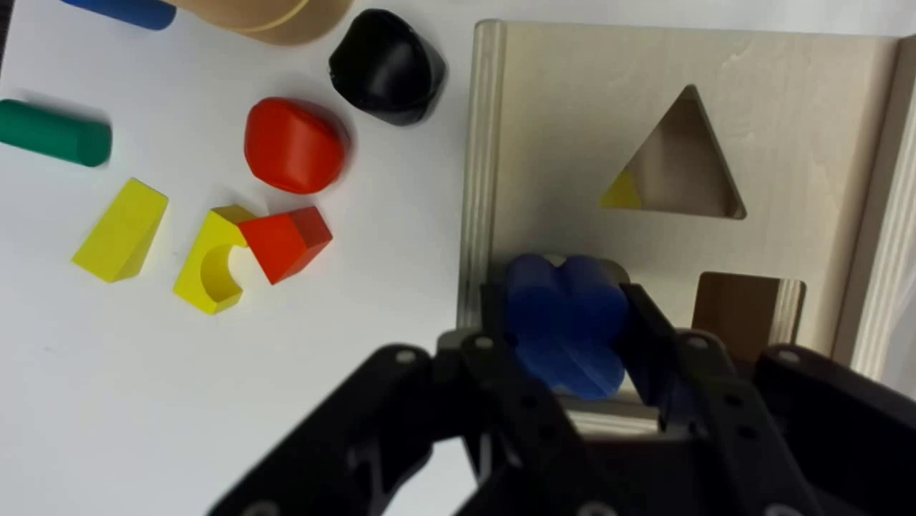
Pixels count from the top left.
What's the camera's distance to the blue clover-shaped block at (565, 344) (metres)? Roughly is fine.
I'd say 0.15 m.

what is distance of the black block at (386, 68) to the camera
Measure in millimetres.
Somewhere near 266 mm.

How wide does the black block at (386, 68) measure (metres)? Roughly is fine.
About 0.06 m.

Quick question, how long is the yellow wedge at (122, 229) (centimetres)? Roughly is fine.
My estimate is 7 cm.

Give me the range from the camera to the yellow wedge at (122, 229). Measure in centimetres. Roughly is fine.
Approximately 34 cm.

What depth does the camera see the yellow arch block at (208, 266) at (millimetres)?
Depth: 327 mm.

